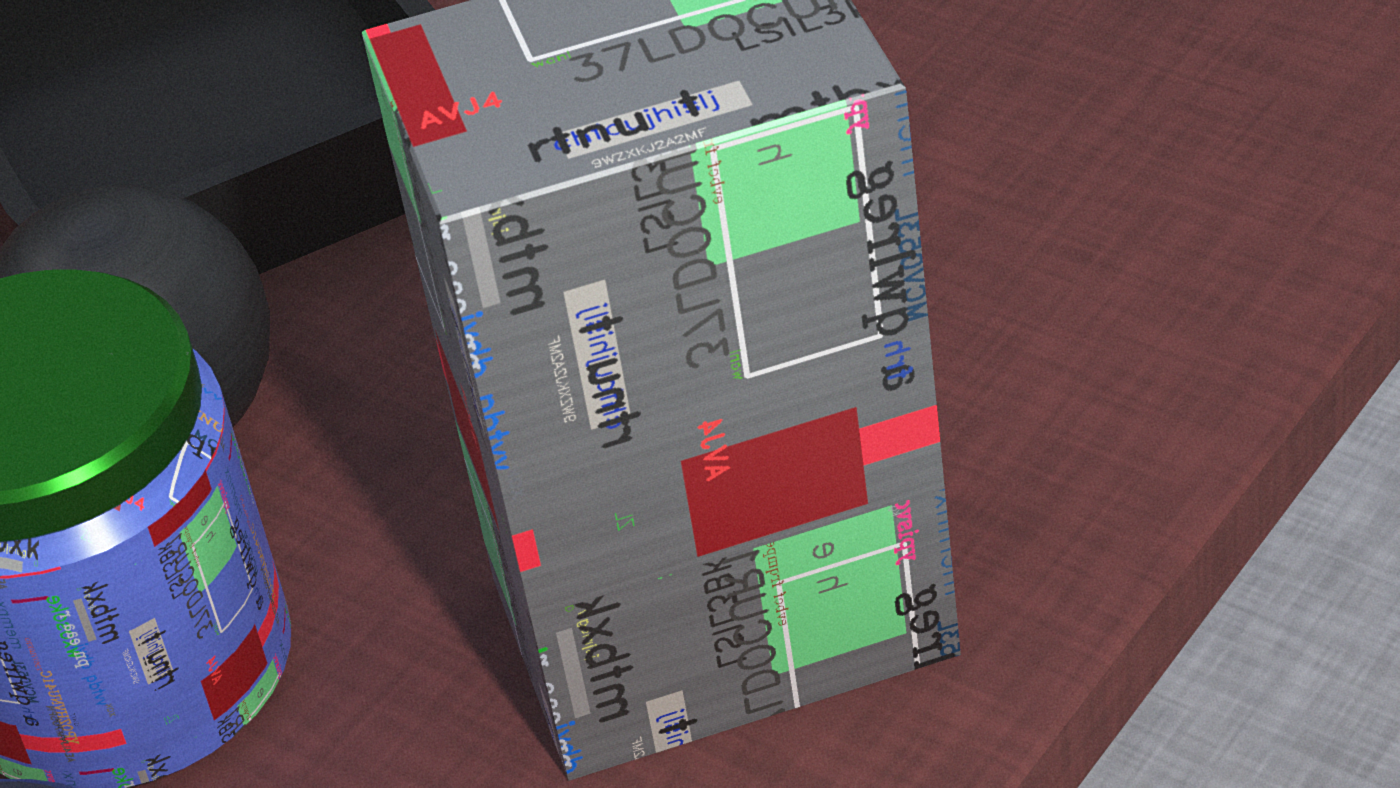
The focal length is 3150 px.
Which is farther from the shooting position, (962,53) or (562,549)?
(962,53)

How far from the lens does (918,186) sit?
864 mm

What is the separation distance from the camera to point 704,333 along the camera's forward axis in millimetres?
648

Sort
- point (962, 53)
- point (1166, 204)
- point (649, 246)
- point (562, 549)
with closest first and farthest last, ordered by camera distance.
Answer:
point (649, 246) → point (562, 549) → point (1166, 204) → point (962, 53)

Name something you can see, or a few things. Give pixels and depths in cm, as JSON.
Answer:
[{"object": "box", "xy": [680, 350], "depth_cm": 64.9}]

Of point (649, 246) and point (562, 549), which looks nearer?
point (649, 246)

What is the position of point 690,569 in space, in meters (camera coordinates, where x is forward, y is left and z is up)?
(0.691, 0.002, -0.038)

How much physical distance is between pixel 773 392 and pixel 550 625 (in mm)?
74

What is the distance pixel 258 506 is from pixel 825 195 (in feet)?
0.750

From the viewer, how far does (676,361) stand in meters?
0.651

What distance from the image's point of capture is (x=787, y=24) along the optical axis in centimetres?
64.2

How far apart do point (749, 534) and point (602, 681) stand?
0.162ft

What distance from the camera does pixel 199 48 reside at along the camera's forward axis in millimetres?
948

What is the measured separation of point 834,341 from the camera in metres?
0.660

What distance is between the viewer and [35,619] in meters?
0.691

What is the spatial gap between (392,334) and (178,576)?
0.159m

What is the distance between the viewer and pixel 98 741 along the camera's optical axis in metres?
0.719

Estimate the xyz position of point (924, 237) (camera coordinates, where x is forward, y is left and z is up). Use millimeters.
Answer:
(848, -60, 42)
